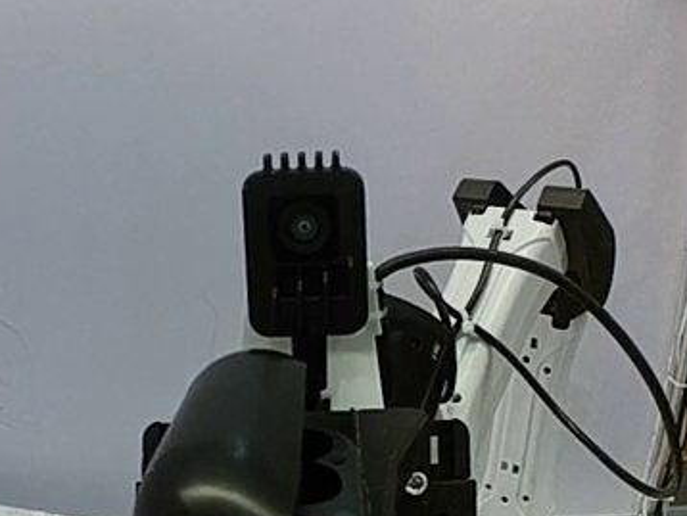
Operator: How far from the camera would you say the spot at (549, 139) is?
Robot: 68.4 cm
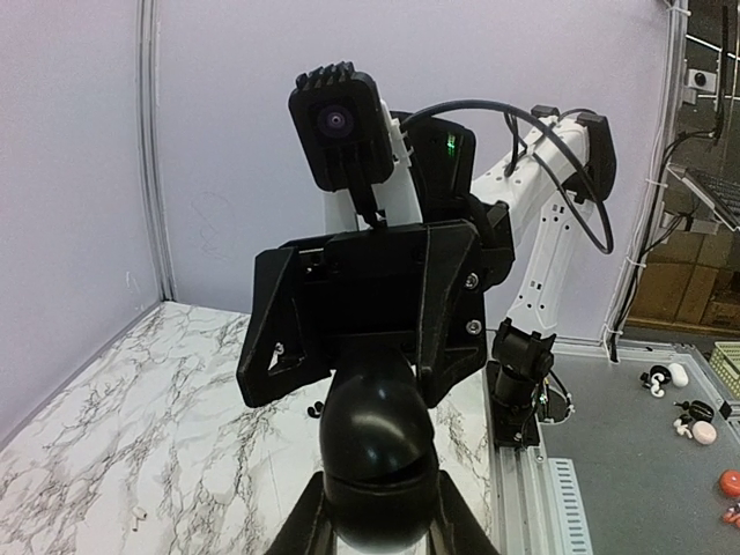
Operator: How far from the camera would you say the spot at (480, 250) is?
Robot: 15.9 cm
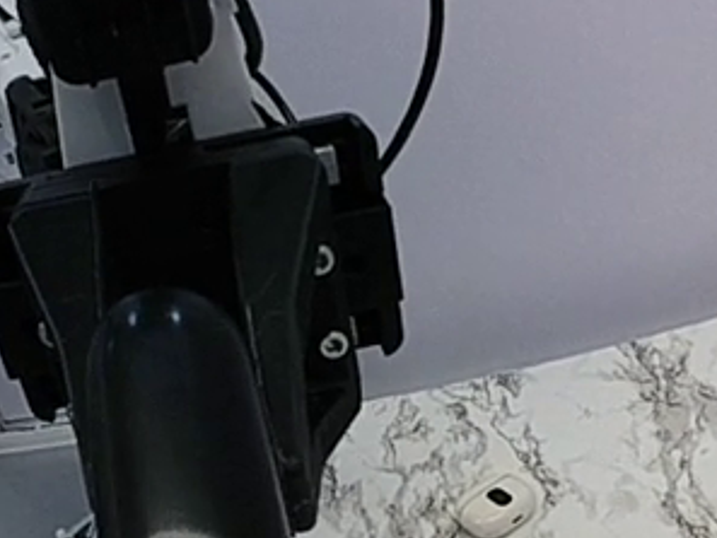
Operator: How far from the camera would you say the spot at (508, 295) is?
Robot: 77.0 cm
